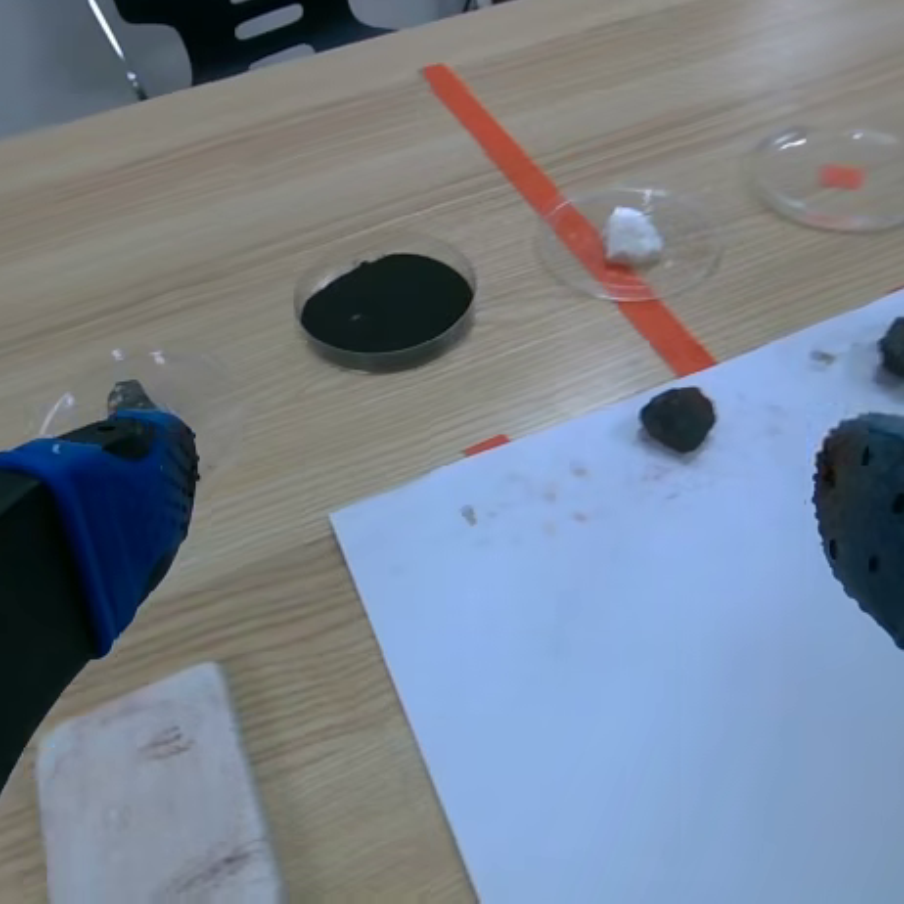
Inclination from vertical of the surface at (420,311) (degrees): 87
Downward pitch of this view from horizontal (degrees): 52
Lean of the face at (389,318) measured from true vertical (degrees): 88
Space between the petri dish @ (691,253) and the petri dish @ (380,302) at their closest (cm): 3.8
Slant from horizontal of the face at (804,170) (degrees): 0
